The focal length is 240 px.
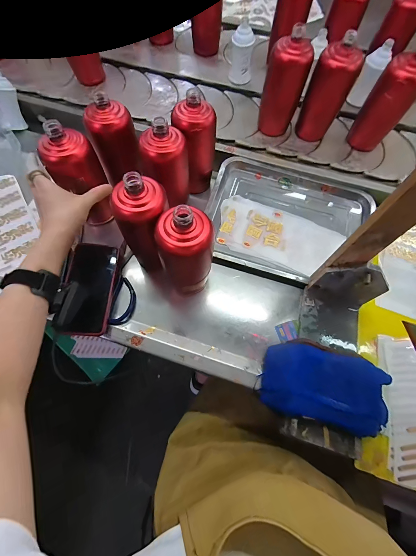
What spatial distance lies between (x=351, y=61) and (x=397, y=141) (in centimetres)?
26.7

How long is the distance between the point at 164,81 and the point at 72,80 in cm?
26.0

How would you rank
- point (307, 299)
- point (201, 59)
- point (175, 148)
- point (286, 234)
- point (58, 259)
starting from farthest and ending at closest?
point (201, 59) > point (286, 234) > point (307, 299) > point (175, 148) > point (58, 259)

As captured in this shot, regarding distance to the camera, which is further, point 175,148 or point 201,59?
point 201,59

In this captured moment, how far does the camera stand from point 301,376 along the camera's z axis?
374 millimetres

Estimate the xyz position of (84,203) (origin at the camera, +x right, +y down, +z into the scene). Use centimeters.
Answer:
(-19.7, -11.8, 38.9)

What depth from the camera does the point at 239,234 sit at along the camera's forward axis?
508 millimetres

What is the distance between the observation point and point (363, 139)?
1.886 feet

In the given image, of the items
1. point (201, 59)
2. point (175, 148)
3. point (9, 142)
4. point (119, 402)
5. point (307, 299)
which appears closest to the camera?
point (175, 148)

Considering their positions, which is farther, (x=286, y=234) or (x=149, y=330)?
(x=286, y=234)

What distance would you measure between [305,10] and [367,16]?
4.355ft

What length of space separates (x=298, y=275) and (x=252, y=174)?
0.260m

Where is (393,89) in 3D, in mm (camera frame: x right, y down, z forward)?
(356, -360, 467)

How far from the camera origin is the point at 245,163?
56.5 centimetres

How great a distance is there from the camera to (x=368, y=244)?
0.317 meters

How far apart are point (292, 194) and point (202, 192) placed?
8.09 inches

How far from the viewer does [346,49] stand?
45.1 centimetres

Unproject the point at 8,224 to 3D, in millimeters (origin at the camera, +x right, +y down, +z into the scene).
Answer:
(-424, -114, 519)

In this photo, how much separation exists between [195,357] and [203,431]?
0.170 metres

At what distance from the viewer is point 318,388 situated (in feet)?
1.194

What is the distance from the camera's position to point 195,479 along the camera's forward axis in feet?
1.269

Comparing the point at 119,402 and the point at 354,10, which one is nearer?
the point at 354,10

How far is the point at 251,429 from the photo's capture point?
47.0 centimetres
